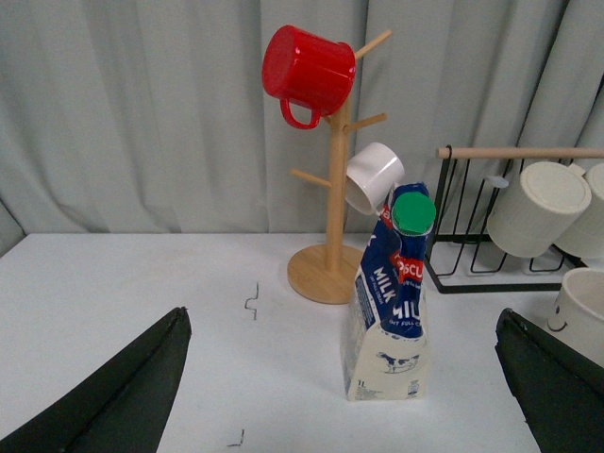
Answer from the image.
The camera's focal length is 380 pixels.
Along the gripper's pointing direction, how far is the fingertip plane from the green cap located at 413,209? [cm] A rough figure will do. Answer in a sentence.

Along the tool axis, the green cap located at 413,209 sits beyond the tool tip by 16 cm.

From where this photo was taken, how far away is the small white mug located at 548,197? [cm] A rough figure will do. Answer in a sentence.

The small white mug located at 548,197 has a depth from the camera of 41 cm.

How much do the fingers need to go left or right to get in line with the green cap located at 413,209? [cm] A rough figure will do. Answer in a sentence.

The left-right offset of the green cap located at 413,209 with respect to the end effector is 7 cm to the right.

What is the remaining forward travel for the fingers to reach the cup located at 309,71? [cm] A rough figure will do. Answer in a sentence.

Along the gripper's pointing direction, the cup located at 309,71 lies ahead of the fingertips by 29 cm.

From the wrist camera view, is the small white mug located at 548,197 on the gripper's left side? Write 1 for yes and 0 for no.

0

